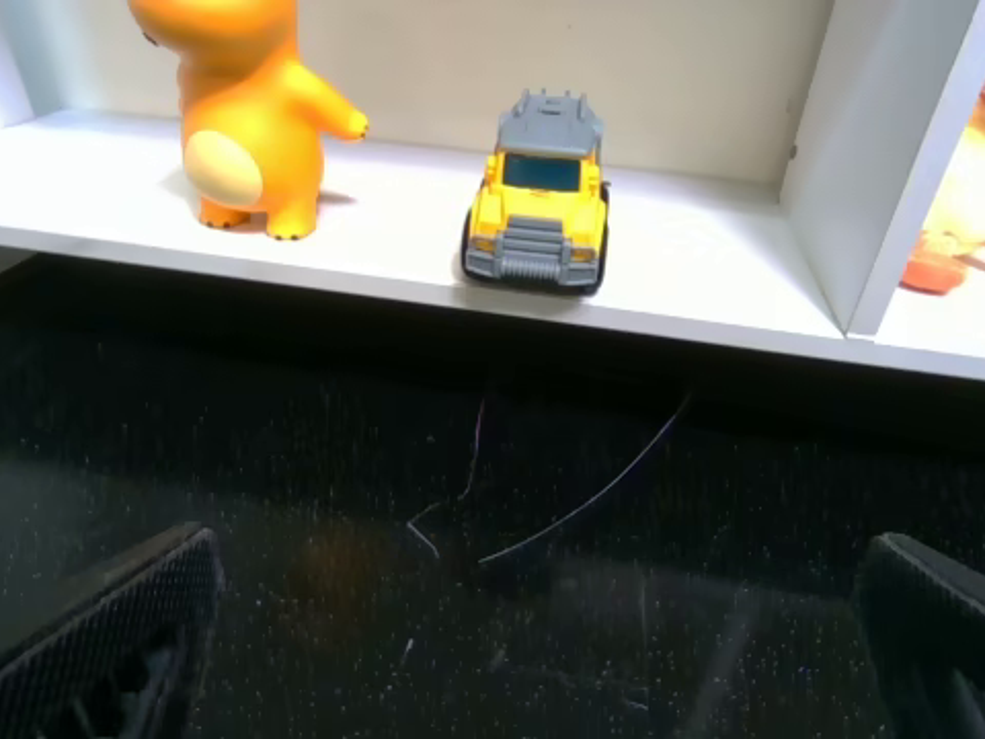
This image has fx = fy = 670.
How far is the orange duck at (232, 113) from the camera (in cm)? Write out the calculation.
Physical size ≈ 7.2 cm
Opposite edges: (181, 130), (327, 82)
Size in pixels = sqrt((327 - 181)^2 + (130 - 82)^2) = 154 px
Depth = focal length * physical size / size in pixels = 670 * 7.2 / 154 = 31.3 cm
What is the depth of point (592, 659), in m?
0.256
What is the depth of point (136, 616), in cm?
8.0
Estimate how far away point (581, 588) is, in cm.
28.3
